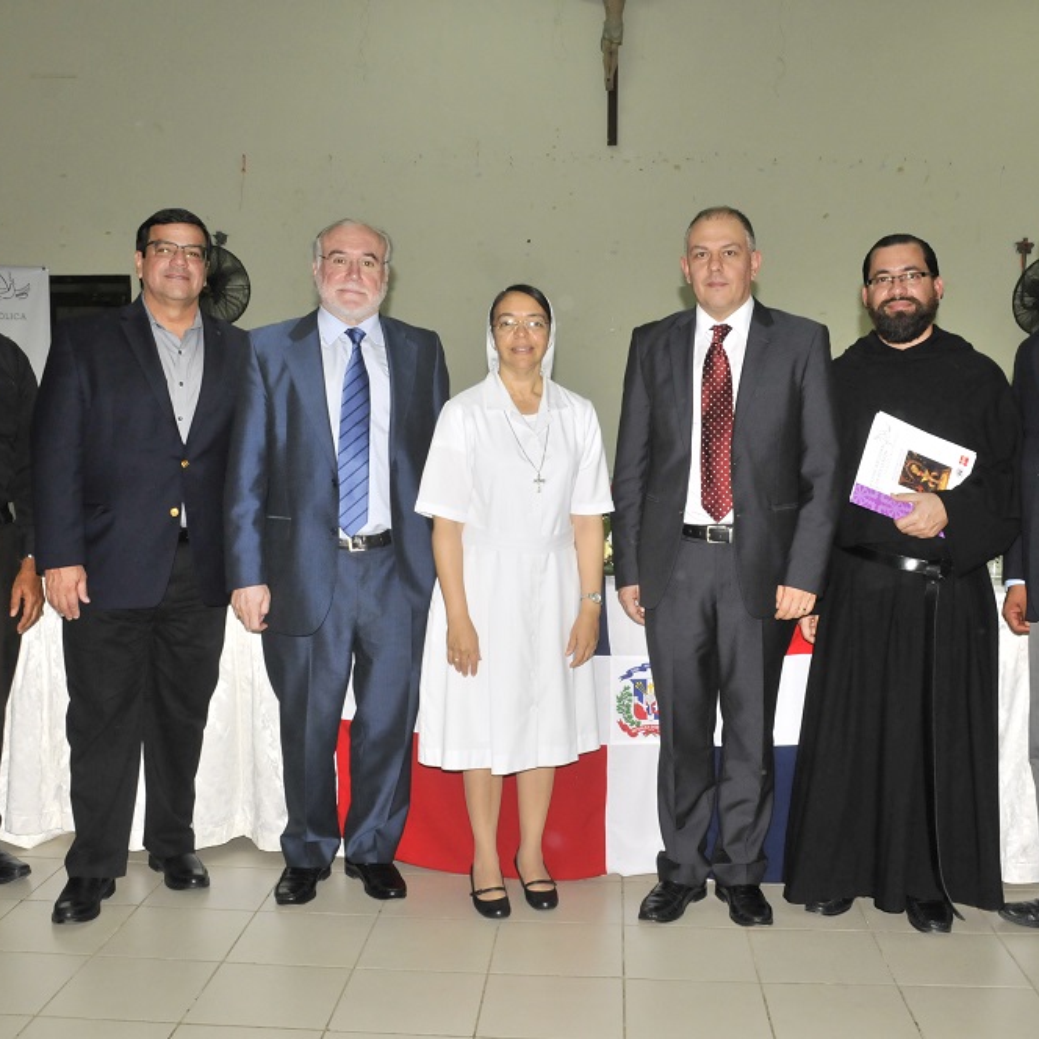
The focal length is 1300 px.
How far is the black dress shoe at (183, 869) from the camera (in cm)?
349.0
